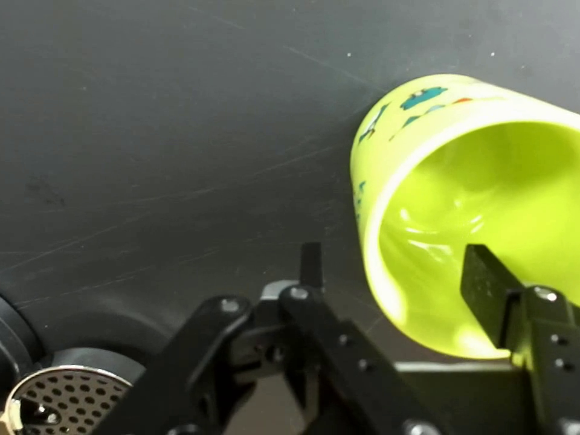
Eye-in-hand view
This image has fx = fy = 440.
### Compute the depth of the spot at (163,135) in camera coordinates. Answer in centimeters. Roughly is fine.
22 centimeters

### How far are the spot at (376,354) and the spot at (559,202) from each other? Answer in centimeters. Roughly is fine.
11 centimeters

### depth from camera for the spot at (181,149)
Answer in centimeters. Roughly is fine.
23 centimeters

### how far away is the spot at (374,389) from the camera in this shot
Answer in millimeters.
79 millimeters

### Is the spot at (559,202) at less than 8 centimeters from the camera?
nope

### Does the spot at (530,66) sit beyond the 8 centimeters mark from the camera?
yep

